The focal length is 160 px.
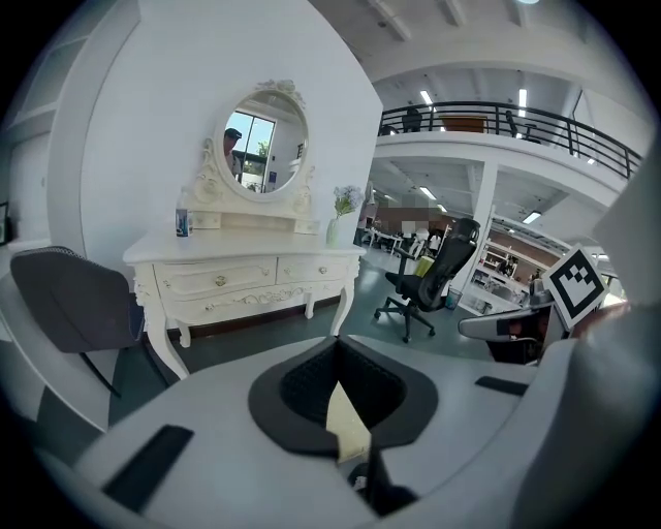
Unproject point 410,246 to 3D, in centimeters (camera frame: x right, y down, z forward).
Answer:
(277.6, -55.4, 538.9)

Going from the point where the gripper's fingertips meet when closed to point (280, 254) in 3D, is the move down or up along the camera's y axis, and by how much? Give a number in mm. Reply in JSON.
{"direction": "up", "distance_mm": 78}

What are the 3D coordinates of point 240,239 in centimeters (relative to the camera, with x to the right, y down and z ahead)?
(-36.8, -8.7, 54.9)

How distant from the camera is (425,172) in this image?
3434 mm

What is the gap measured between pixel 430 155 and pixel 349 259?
9.200 feet

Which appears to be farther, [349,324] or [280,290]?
[349,324]

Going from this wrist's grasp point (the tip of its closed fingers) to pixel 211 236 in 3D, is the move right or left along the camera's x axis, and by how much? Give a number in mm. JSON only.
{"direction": "left", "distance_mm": 480}

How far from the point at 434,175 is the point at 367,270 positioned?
314.4 cm

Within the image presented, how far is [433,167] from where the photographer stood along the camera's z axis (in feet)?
9.903

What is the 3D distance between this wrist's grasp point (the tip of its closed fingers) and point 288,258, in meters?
0.507

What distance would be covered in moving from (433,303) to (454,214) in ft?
17.769

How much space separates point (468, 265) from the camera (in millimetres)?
2038

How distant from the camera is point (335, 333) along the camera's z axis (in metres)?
1.013

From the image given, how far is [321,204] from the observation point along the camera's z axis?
101.9 cm

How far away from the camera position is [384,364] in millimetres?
70

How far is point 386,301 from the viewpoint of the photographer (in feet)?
6.062

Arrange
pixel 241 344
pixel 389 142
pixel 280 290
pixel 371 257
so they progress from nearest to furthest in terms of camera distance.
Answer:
pixel 280 290, pixel 241 344, pixel 389 142, pixel 371 257

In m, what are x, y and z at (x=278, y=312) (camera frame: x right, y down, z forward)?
(-0.452, 0.409, 1.171)

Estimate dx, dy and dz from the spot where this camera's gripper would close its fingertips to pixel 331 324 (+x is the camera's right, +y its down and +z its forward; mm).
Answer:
(-42, 501, 1192)

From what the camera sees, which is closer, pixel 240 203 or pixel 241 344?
pixel 240 203

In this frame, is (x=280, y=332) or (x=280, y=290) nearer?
(x=280, y=290)

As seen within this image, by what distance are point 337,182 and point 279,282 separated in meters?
0.825

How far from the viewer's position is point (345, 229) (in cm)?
131.3

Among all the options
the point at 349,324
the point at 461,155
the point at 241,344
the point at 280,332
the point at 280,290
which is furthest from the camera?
the point at 461,155

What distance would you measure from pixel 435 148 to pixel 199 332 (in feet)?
12.421

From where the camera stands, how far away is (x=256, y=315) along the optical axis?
1.050m

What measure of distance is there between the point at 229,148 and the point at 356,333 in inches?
60.60
